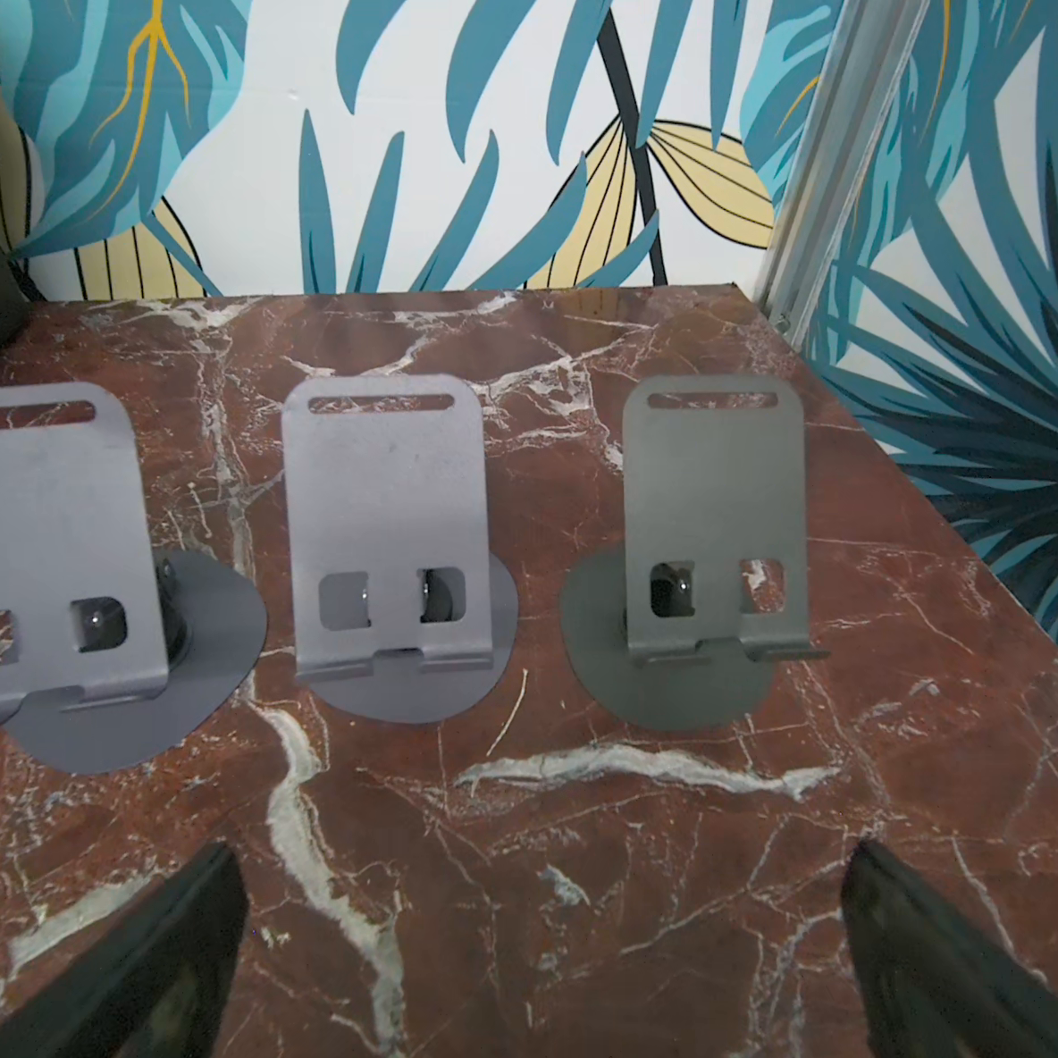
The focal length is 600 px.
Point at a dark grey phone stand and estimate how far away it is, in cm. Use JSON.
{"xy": [138, 634], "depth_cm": 16.9}
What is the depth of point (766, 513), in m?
0.190
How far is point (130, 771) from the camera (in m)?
0.191
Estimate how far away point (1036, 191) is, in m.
0.298
